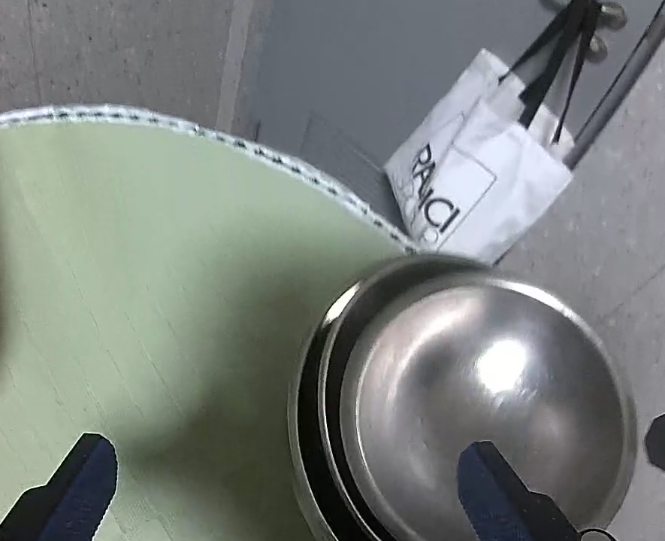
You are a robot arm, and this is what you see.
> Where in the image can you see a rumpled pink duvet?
This photo doesn't show any rumpled pink duvet.
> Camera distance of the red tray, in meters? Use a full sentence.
I can't find the red tray in this picture.
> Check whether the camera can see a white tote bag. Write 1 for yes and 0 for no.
1
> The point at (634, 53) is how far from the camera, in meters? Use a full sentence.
The image puts the point at (634, 53) at a depth of 0.429m.
